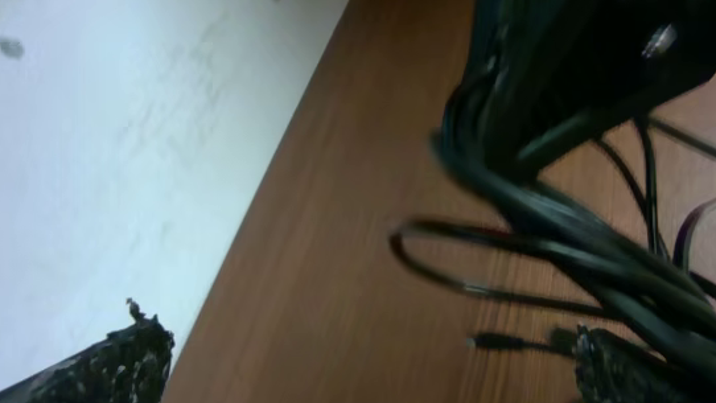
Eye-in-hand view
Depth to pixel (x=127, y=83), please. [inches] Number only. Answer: 20.8
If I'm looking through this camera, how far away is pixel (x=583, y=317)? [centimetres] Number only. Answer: 33.9
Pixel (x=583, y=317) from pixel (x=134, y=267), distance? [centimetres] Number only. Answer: 49.3
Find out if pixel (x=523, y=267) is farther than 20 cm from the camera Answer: Yes.
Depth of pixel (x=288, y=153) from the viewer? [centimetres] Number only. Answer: 69.1
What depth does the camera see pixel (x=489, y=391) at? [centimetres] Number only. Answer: 34.9
